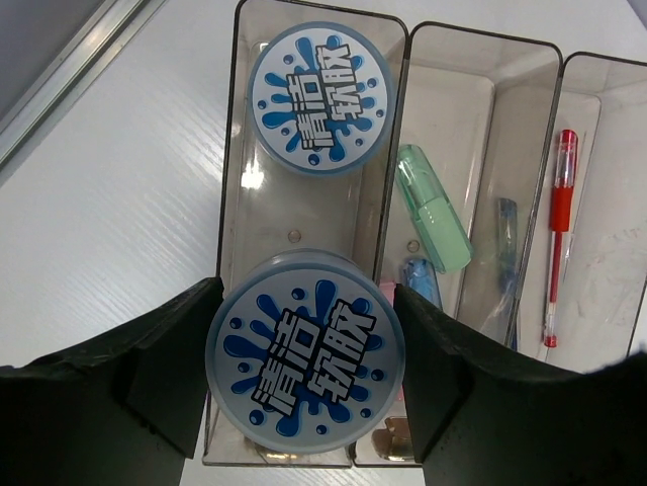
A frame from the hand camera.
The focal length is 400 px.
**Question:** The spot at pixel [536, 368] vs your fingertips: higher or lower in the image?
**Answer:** Lower

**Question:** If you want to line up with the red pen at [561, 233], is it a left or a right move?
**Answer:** right

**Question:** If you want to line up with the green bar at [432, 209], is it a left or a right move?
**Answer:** right

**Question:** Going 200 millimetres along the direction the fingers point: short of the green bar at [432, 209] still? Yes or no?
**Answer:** No

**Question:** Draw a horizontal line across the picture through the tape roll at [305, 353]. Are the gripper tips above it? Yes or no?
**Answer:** Yes

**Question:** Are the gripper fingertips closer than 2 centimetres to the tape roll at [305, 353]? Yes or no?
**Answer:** No

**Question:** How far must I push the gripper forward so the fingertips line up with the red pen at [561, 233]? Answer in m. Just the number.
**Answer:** 0.097

